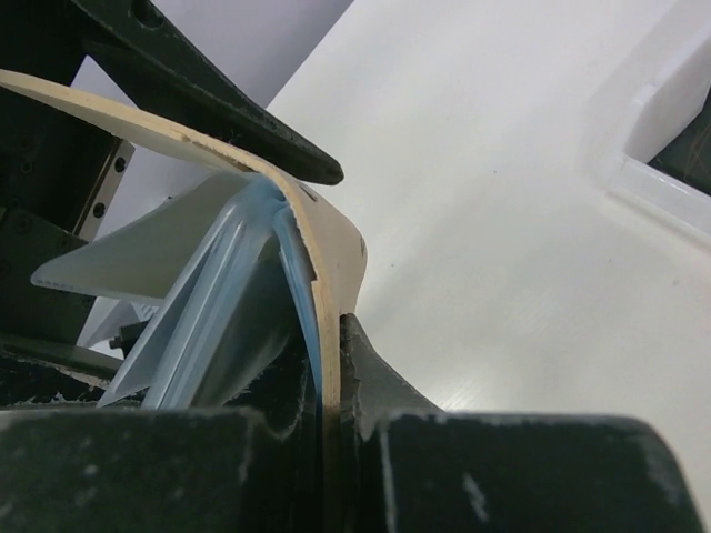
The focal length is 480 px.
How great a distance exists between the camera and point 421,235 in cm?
45.4

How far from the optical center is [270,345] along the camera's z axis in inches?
4.18

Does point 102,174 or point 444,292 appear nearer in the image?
point 102,174

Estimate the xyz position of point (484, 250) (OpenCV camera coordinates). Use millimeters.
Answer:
(111, -14, 420)

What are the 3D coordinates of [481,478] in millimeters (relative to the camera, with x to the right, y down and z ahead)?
(8, 14, 31)

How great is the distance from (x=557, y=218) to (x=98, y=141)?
34.4 centimetres

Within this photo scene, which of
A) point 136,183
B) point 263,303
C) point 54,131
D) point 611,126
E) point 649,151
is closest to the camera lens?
point 263,303

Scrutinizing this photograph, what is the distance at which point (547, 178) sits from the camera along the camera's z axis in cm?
41.2

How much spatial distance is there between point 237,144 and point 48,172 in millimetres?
64

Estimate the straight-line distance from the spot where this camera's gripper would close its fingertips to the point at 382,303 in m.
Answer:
0.305

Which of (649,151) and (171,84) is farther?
(649,151)

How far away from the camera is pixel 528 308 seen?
387 millimetres

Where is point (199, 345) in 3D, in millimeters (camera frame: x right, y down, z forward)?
(-30, 15, 92)

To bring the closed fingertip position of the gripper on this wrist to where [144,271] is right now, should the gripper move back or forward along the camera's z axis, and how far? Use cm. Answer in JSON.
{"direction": "back", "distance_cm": 2.9}

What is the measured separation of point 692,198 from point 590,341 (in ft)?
0.383

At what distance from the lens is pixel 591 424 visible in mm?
34

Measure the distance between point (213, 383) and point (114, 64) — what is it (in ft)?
0.356

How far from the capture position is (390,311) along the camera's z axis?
44.6 centimetres

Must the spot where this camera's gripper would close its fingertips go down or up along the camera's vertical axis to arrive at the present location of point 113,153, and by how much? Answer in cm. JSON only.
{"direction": "up", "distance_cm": 6.0}

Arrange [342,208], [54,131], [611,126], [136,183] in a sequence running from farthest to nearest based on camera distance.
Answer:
[136,183] → [342,208] → [611,126] → [54,131]

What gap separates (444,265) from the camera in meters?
0.433

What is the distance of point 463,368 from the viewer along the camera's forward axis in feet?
1.305

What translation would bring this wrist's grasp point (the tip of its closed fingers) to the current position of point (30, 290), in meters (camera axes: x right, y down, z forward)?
(-0.097, -0.010, 0.001)

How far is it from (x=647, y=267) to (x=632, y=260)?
1.0cm

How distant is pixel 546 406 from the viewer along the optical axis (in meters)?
0.361

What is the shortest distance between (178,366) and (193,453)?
0.214 feet

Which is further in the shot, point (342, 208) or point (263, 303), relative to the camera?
point (342, 208)
